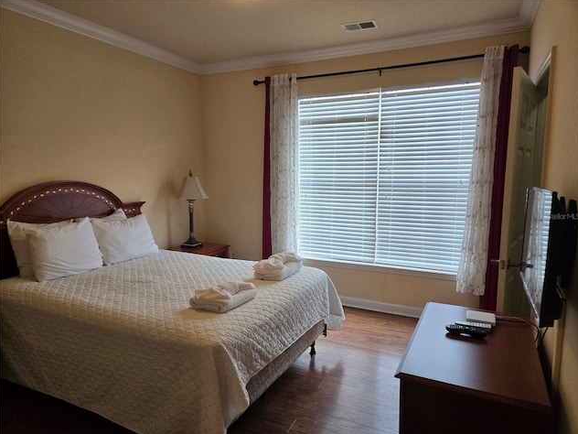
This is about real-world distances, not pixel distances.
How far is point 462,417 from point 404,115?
9.45 feet

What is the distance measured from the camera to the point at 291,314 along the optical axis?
2.38 m

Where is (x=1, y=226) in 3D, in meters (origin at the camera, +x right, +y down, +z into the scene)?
(-2.11, 0.07, 2.74)

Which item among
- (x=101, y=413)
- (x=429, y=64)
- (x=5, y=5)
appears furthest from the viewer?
(x=429, y=64)

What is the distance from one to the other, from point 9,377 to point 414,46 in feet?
13.8

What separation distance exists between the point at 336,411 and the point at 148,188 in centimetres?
291

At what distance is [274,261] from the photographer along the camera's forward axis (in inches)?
110

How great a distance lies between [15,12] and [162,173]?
1849 millimetres

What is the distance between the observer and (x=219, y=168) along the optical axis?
4674 millimetres

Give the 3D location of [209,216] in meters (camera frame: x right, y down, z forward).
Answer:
(-1.02, -0.01, 4.83)

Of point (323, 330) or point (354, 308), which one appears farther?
point (354, 308)

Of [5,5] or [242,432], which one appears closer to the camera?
[242,432]

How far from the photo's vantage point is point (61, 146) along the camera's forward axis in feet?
10.4

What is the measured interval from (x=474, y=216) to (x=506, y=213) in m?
1.23

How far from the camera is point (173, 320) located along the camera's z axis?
1990mm

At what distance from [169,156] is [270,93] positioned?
134 centimetres

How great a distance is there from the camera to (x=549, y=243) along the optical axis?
1318 millimetres

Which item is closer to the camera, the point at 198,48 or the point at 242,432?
the point at 242,432

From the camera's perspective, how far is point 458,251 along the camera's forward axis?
356 cm

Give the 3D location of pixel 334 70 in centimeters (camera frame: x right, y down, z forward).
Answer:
(48, -154, 395)

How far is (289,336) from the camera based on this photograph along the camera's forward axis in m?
2.34

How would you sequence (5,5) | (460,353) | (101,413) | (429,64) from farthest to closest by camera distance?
(429,64) → (5,5) → (101,413) → (460,353)

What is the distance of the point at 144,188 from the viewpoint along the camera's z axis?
3.97m
